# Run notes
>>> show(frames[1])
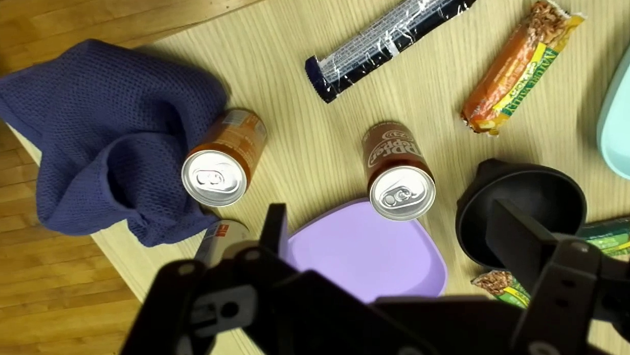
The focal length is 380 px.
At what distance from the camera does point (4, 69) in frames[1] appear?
I'd say 43.4 inches.
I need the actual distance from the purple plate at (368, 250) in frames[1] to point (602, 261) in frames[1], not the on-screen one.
They're about 13.7 inches apart.
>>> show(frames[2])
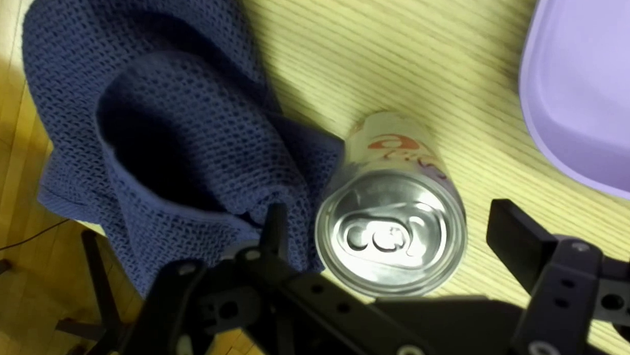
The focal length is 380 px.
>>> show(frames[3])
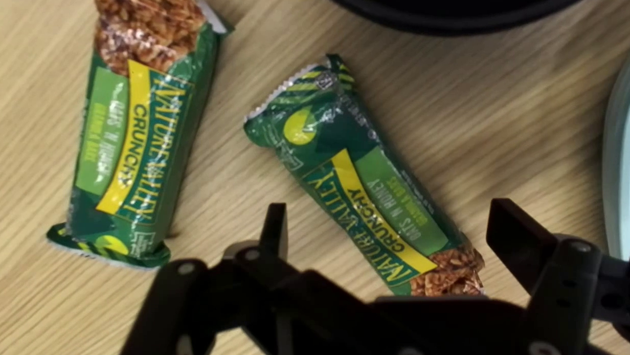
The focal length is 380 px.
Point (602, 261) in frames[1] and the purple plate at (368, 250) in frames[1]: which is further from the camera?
the purple plate at (368, 250) in frames[1]
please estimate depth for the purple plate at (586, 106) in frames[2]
7.6 inches or so.
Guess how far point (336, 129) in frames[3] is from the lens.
Approximately 5.8 inches.
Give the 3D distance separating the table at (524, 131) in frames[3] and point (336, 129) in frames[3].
Around 3.4 inches.
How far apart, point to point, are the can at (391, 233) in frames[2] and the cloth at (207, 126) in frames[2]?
My estimate is 4.7 inches.
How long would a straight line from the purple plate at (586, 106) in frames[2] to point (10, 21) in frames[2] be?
I'd say 53.1 inches.
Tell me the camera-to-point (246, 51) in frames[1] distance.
Close to 14.3 inches.
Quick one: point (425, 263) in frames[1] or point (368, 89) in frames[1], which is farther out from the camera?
It would be point (425, 263) in frames[1].
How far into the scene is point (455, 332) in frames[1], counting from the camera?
Depth: 3.4 inches.
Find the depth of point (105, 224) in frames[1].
Roughly 16.1 inches.
